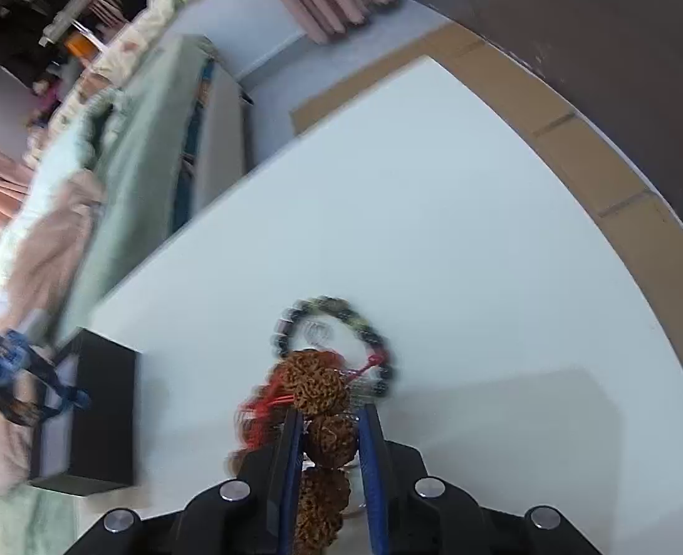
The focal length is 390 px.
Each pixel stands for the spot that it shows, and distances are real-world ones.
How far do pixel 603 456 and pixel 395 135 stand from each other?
0.702ft

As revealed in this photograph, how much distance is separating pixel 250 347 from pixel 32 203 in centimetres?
100.5

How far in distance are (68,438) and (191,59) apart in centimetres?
134.8

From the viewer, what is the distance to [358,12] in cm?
132.3

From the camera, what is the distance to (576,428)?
11.3cm

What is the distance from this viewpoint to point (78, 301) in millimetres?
469

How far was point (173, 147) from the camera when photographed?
0.788m

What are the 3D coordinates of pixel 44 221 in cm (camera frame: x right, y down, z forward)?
(-55.5, -12.3, 56.4)

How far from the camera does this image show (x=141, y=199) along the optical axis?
605mm

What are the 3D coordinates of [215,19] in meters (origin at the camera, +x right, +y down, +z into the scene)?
(-0.525, -1.142, 1.342)

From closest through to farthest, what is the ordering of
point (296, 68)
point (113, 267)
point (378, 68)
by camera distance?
point (113, 267) → point (378, 68) → point (296, 68)

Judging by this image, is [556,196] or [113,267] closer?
[556,196]

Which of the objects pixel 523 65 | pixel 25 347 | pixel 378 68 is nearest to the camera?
pixel 25 347

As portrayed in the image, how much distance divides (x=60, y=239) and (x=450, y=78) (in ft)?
2.153

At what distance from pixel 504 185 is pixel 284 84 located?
61.88 inches

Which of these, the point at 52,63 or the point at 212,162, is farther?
the point at 52,63

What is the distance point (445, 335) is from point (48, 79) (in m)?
2.980

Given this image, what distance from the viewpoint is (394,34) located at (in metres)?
1.258

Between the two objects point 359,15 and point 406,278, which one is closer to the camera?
point 406,278

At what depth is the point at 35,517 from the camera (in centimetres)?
30.2

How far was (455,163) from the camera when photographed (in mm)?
201

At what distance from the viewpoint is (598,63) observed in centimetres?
50.2

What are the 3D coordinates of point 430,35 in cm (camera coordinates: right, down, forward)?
(31.2, -84.8, 112.8)
